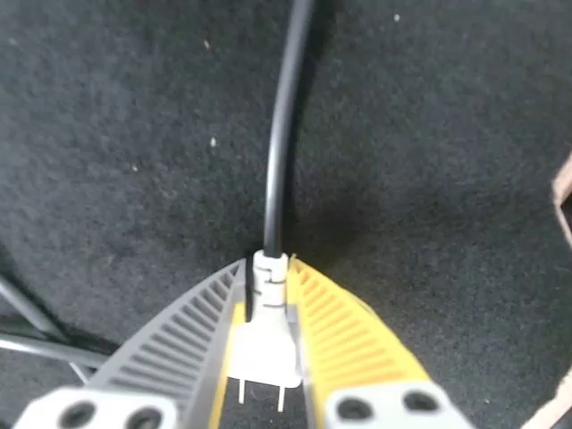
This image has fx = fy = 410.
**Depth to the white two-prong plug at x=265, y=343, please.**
12.1cm

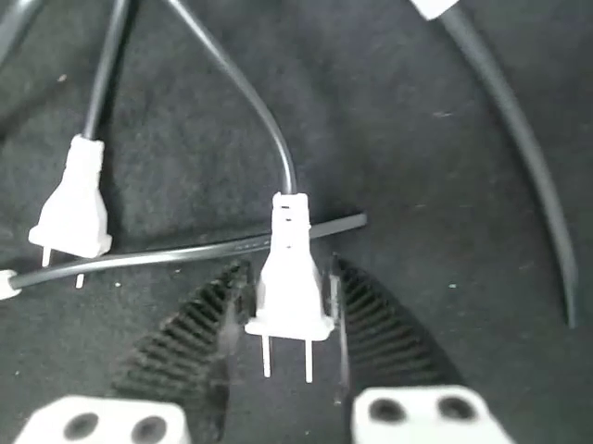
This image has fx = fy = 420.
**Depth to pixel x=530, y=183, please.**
14.4cm

